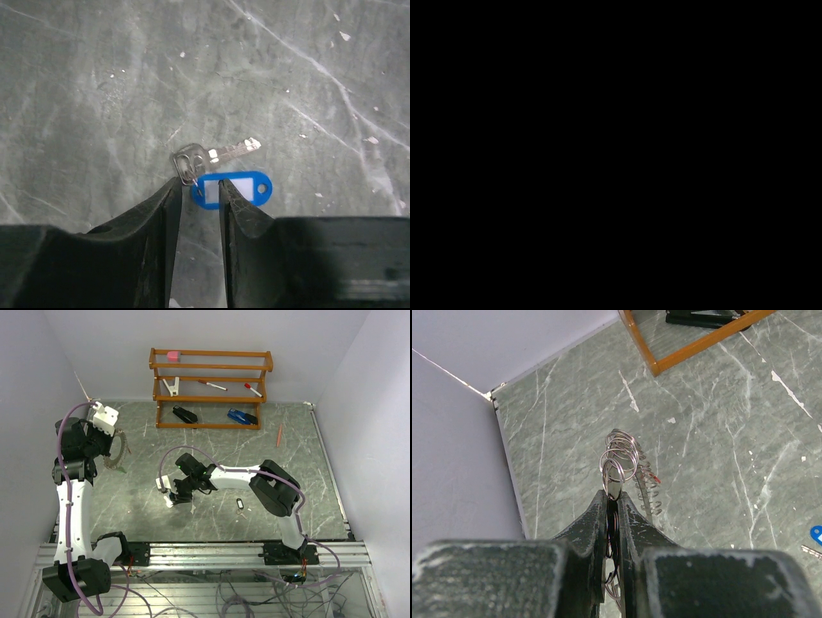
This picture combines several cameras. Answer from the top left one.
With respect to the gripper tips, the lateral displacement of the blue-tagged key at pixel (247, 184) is 0.026 m right.
